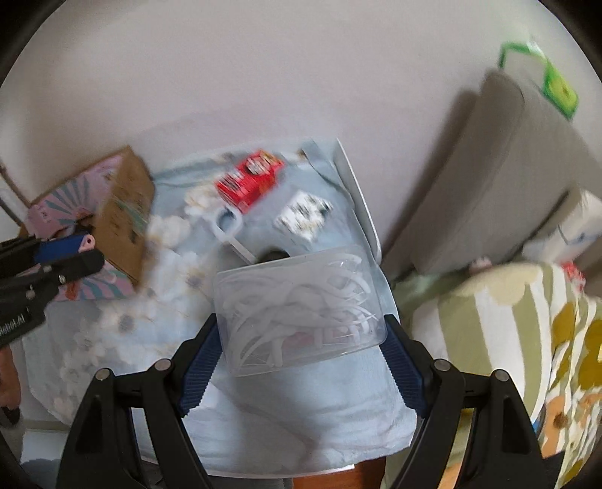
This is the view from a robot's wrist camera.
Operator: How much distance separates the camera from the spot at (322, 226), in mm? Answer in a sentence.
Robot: Along the camera's viewing axis, the spot at (322, 226) is 264 millimeters out.
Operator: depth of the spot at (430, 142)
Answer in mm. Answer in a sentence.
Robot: The z-distance from the camera to the spot at (430, 142) is 314 millimeters.
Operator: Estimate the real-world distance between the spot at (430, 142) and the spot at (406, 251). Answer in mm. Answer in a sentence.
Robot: Measured in 3D, the distance from the spot at (430, 142) to the spot at (406, 251) is 260 millimeters.
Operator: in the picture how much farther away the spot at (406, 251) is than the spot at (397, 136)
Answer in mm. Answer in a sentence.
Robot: Depth-wise, the spot at (406, 251) exceeds the spot at (397, 136) by 190 millimeters.
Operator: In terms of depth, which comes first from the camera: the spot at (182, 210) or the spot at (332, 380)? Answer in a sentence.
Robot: Between the spot at (182, 210) and the spot at (332, 380), the one more in the foreground is the spot at (332, 380).
